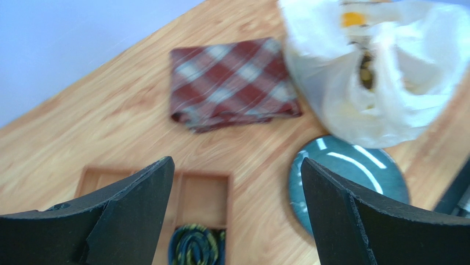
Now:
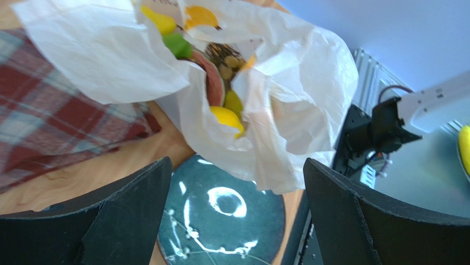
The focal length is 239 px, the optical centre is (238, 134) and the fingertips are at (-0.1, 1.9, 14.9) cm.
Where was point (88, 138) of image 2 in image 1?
[256, 108]
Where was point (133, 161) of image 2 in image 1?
[278, 132]
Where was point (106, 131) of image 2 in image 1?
[267, 105]
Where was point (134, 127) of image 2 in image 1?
[286, 105]
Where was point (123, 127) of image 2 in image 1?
[279, 104]
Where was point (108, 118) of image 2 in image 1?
[270, 97]
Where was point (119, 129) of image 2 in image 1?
[276, 105]
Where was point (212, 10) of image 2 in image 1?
[362, 14]
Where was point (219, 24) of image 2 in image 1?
[365, 24]
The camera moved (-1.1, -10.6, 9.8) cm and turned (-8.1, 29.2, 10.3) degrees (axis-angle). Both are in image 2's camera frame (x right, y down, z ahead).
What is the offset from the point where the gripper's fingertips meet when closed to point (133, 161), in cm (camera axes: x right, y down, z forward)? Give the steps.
Match in image 1: (278, 132)
Lens distortion: small
Without the rotation = (278, 132) rotated by (8.1, -29.2, -10.3) degrees = (148, 100)
Shift in y = 100 - 161 = -61 px
Pixels from centre = 100 - 134 = -34 px
Depth = (focal length × move down - pixels from centre × move ahead) / shift = (239 × (-10.6) - (-34) × 9.8) / (-61) = (-2533.4 - (-333.2)) / (-61) = -2200.2 / (-61) = 36.1 cm
Right of the camera ≈ -16.0 cm
Down from the camera ≈ 4.0 cm
From the fingertips = (right, down, depth) - fingertips = (-16.0, 4.0, 36.1) - (-0.1, 1.9, 14.9) = (-15.9, 2.1, 21.2) cm
Between the fingers? no
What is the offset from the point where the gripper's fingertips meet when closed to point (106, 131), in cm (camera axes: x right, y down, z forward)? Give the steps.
Match in image 1: (267, 105)
Lens distortion: small
Without the rotation = (267, 105) rotated by (8.1, -29.2, -10.3) degrees = (129, 72)
Shift in y = 72 - 131 = -59 px
Pixels from centre = 72 - 134 = -62 px
Depth = (focal length × move down - pixels from centre × move ahead) / shift = (239 × (-10.6) - (-62) × 9.8) / (-59) = (-2533.4 - (-607.6)) / (-59) = -1925.8 / (-59) = 32.6 cm
Right of the camera ≈ -18.2 cm
Down from the camera ≈ -0.4 cm
From the fingertips = (right, down, depth) - fingertips = (-18.2, -0.4, 32.6) - (-0.1, 1.9, 14.9) = (-18.1, -2.3, 17.7) cm
Between the fingers? no
